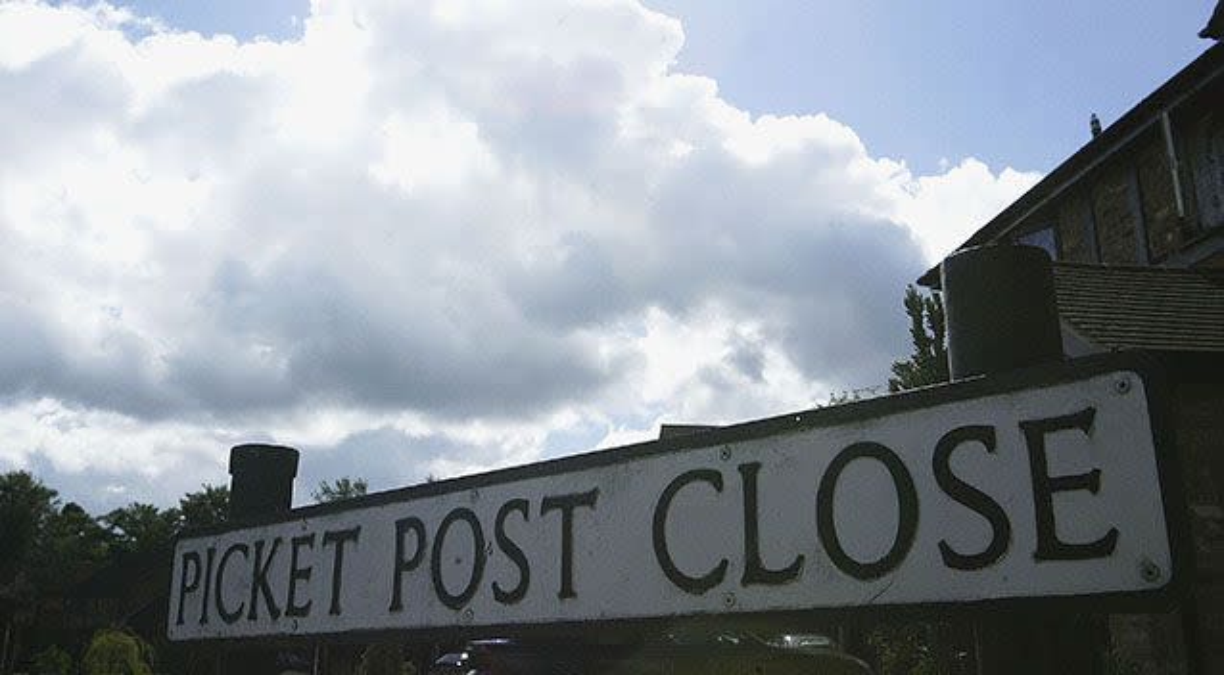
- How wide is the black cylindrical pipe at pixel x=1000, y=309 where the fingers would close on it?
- 0.077 m
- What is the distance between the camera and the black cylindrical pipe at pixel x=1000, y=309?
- 0.985 m
